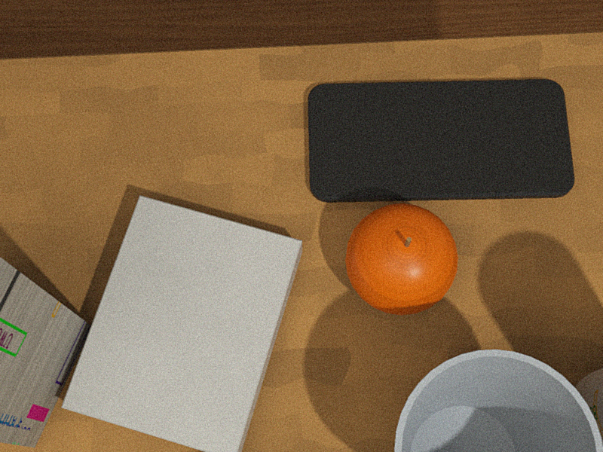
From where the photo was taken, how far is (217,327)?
0.457 meters

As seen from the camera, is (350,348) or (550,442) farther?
(350,348)

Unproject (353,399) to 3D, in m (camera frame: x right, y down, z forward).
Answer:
(0.028, 0.096, 0.469)

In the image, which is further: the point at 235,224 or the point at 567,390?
the point at 235,224

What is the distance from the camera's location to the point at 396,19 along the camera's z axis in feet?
4.752

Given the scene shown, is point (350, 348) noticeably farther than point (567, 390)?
Yes

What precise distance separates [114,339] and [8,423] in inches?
2.74

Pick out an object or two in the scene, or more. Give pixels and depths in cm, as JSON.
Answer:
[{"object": "phone", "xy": [439, 141], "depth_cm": 50.5}]

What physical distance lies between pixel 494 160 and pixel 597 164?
2.49 inches

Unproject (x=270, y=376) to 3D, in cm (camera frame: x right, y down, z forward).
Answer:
(-1.7, 8.3, 47.3)

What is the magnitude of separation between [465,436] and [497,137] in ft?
0.573

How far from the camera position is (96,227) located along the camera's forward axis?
0.499 m

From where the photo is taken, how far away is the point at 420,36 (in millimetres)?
1439

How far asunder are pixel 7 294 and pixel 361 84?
25.3 cm

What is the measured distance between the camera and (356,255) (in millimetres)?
448

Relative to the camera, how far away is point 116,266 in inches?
18.40

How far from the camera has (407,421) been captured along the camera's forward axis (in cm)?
38.2

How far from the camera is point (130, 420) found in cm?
44.3
